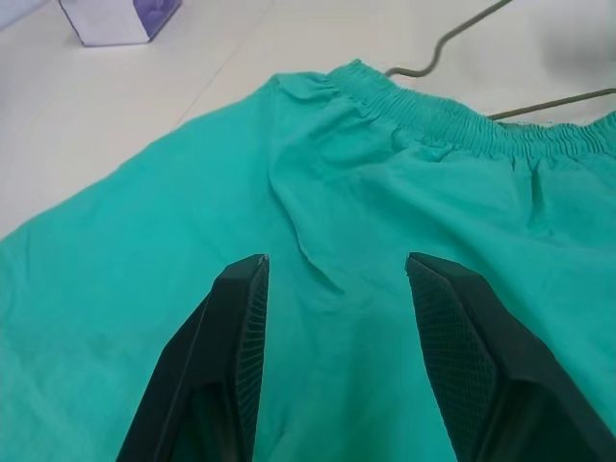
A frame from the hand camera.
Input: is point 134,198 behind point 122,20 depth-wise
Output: no
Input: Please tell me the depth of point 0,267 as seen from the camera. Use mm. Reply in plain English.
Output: Along the camera's viewing axis, point 0,267 is 218 mm out.
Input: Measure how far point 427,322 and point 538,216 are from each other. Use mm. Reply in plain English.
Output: The segment joining point 427,322 and point 538,216 has a length of 149 mm.
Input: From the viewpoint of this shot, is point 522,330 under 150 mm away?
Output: yes
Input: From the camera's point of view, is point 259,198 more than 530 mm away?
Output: no
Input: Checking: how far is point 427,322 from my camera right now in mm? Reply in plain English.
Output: The range from the camera to point 427,322 is 89 mm.
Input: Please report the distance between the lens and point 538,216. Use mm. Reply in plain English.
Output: The distance between the lens and point 538,216 is 200 mm.
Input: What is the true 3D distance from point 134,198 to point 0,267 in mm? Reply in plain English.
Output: Measured in 3D, the distance from point 134,198 to point 0,267 is 83 mm.
